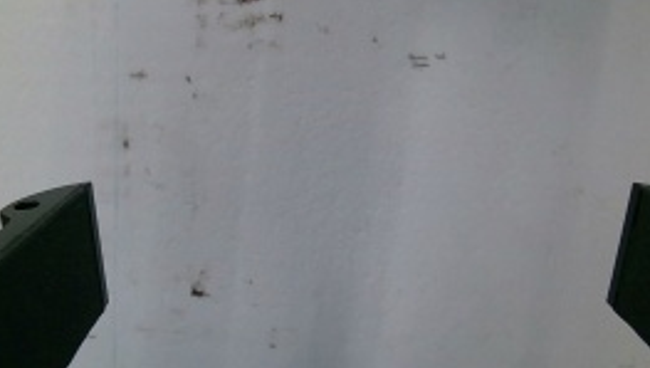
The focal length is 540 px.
Query: Where along the depth axis is pixel (280, 280), counting from the camera? Roughly is fine.
Result: Somewhere near 246 millimetres.
Query: Compute the depth of pixel (530, 20) in camera coordinates. Roughly is fine.
Result: Roughly 234 millimetres from the viewpoint.
Query: Pixel (525, 20) — depth? Roughly is fine.
Result: Depth: 234 millimetres.
Query: Pixel (166, 309) is how far from the camera? Roughly is fine.
Result: Its depth is about 249 millimetres.
Query: From the camera, how far is pixel (236, 322)? Roughly is fine.
Result: Maybe 248 millimetres.
Query: Quick sanity check: pixel (305, 16) more than 400 millimetres out from the camera? Yes or no?
Result: No.
Query: Please give distance of pixel (483, 45) from pixel (236, 322). Roughly is fine.
Result: They're about 167 millimetres apart.
Query: How far is pixel (530, 20) from pixel (525, 20)? Roughly is fine.
Result: Somewhere around 2 millimetres.
